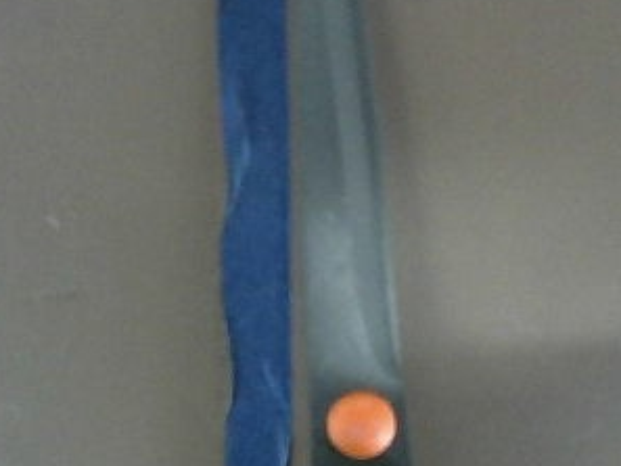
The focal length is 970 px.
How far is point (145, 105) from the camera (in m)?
0.140
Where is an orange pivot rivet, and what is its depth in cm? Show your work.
Pixel: (360, 423)
Edge pixels: (327, 425), (396, 425)
Apparent span = 396 - 327 = 69 px
True span ≈ 1.0 cm
Depth = focal length × true span / apparent span = 970 × 1.0 / 69 = 14.1 cm
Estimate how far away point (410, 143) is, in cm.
14.2
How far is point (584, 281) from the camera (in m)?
0.149
